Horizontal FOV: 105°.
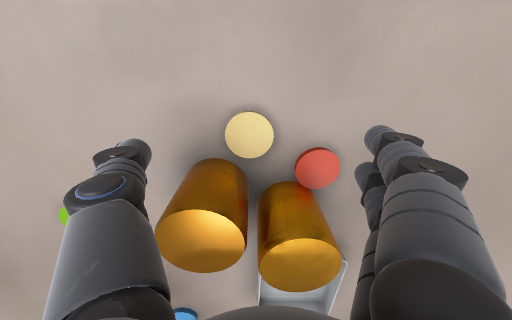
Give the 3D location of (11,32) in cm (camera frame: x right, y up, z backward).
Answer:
(-21.5, 11.2, -17.6)

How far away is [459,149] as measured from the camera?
9.12 inches

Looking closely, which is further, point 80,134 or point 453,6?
point 80,134

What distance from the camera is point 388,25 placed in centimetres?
17.7

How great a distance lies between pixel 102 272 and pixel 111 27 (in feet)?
0.687

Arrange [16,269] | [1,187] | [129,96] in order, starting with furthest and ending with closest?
[16,269] → [1,187] → [129,96]

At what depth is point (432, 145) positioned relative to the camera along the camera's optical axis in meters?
0.229

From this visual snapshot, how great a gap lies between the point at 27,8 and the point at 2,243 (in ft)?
1.068

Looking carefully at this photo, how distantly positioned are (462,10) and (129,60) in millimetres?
300

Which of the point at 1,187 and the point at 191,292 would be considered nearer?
the point at 1,187

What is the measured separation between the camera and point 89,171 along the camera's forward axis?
0.238 metres

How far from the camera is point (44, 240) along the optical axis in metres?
0.286

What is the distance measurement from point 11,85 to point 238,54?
0.224 m

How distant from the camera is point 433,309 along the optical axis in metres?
0.036

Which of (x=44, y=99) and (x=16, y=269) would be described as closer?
(x=44, y=99)

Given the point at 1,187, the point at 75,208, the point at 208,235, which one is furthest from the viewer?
the point at 1,187

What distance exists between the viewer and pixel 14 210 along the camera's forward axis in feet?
0.859

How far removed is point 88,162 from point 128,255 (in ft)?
0.775

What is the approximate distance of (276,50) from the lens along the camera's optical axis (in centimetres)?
18.4

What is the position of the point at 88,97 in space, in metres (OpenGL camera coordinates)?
(-0.169, 0.063, -0.201)

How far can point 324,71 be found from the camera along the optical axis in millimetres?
193

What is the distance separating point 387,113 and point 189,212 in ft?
0.719

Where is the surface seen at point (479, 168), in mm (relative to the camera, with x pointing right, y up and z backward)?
(273, -10, -243)
